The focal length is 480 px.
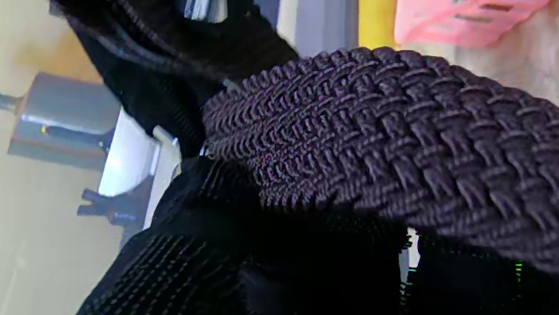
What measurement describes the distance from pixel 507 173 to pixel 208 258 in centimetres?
4.8

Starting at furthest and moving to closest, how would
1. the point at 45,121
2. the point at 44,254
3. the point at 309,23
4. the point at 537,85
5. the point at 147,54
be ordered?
the point at 309,23, the point at 45,121, the point at 44,254, the point at 537,85, the point at 147,54

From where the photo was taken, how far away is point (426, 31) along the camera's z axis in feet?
1.247

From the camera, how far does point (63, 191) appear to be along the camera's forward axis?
47.3 centimetres

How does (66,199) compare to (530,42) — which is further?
(66,199)

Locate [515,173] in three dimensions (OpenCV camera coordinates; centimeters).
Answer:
(3.3, 0.2, 6.5)

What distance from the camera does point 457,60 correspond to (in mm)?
462

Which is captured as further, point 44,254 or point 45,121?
point 45,121

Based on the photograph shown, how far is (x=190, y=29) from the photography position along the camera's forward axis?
0.134 metres

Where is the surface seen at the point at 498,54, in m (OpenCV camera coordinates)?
(0.176, -0.082, 0.376)

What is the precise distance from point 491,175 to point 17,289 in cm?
44.9

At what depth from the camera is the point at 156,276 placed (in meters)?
0.074

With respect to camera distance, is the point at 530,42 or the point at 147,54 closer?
the point at 147,54

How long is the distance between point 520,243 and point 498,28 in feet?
1.125

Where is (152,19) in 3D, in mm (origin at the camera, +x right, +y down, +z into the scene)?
(-31, -33, 125)

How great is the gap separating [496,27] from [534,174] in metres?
0.338

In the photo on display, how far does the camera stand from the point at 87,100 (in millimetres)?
526

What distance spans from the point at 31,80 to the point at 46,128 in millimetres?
59

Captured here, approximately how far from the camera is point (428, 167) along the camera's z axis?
71 mm

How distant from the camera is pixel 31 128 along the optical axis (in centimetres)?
49.8

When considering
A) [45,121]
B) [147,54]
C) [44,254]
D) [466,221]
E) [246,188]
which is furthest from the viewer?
[45,121]

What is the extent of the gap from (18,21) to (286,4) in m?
0.310

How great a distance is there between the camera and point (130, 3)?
0.122 m
